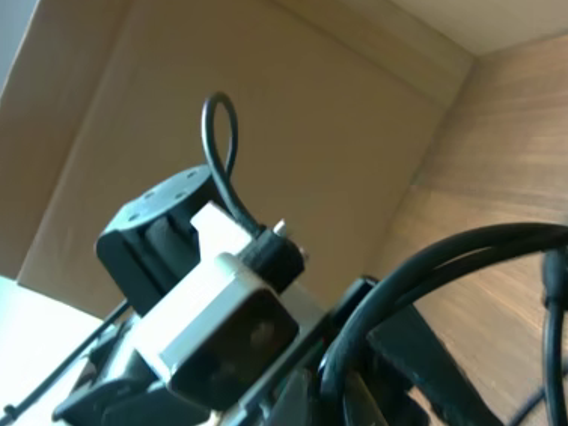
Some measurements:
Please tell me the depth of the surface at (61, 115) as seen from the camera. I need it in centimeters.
87.5 cm
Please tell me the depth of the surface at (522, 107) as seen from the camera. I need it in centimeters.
68.9 cm
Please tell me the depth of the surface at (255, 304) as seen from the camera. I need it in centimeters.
15.9 cm
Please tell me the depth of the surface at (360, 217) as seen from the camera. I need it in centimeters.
95.4 cm
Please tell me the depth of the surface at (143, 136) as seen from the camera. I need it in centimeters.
89.2 cm
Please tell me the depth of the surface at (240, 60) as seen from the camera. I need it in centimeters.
88.2 cm
